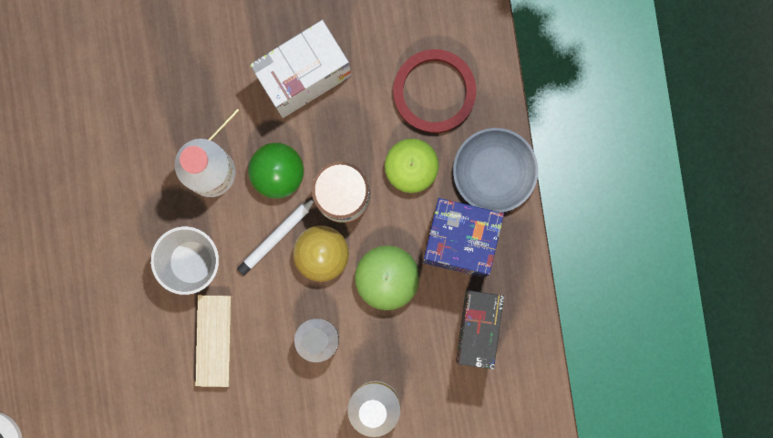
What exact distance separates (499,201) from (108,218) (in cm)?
47.0

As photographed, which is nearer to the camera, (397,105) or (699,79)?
(397,105)

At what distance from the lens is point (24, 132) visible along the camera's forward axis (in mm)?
2850

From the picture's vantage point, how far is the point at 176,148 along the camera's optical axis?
2.848m

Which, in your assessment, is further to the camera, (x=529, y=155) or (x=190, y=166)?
(x=529, y=155)

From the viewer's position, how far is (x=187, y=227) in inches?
108.52

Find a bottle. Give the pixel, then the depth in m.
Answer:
[316,339], 2.725 m

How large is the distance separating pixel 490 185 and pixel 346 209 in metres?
0.210

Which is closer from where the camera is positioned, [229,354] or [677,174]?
[229,354]

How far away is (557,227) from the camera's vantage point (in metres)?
3.614

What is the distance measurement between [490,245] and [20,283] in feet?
1.950

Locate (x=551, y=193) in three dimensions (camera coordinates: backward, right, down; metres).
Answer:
(-3.616, 0.253, -0.038)

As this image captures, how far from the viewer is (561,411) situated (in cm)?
283.1

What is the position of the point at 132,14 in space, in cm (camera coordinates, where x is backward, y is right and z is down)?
(-285.5, -30.7, -24.7)

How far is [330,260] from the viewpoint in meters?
2.777

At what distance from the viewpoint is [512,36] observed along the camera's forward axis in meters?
2.850

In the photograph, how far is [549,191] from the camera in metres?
3.616

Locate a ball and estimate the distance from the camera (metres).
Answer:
(275, 171), 2.778 metres

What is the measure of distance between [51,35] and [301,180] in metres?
0.354
